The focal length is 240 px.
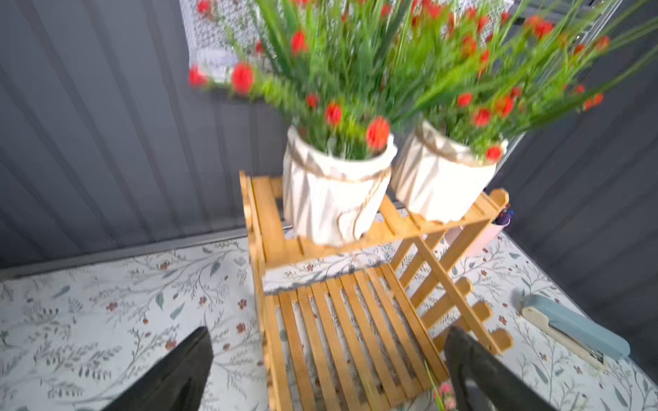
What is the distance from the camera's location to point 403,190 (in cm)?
25.7

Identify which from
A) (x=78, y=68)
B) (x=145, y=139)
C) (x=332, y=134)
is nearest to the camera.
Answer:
(x=332, y=134)

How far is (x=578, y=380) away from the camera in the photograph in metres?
0.449

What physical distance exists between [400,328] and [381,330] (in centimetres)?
3.6

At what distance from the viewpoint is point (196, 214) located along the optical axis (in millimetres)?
509

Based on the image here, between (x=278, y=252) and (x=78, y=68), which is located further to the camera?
(x=78, y=68)

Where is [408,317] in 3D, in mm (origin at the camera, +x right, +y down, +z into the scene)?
(152, 201, 458)

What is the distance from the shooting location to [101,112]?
33.0 centimetres

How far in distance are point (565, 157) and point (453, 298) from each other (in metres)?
0.531

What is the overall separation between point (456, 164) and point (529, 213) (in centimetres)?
67.6

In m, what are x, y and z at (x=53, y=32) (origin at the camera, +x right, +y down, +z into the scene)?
(-0.315, -0.185, 0.266)

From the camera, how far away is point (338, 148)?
0.532 feet

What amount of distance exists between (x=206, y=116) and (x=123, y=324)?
34.6cm

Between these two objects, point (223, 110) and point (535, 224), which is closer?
point (223, 110)

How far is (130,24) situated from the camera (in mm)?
282

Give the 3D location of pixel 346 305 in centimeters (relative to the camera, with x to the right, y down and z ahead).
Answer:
(3.4, 18.0, 46.3)

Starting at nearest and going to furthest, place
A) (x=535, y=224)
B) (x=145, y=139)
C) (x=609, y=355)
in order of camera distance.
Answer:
(x=145, y=139), (x=609, y=355), (x=535, y=224)

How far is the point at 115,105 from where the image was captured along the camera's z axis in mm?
331

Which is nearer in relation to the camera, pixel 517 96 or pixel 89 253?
pixel 517 96

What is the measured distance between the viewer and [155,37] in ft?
0.978

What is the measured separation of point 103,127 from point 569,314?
87.5cm

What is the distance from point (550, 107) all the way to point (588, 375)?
558mm

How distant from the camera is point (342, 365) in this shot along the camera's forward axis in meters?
0.385
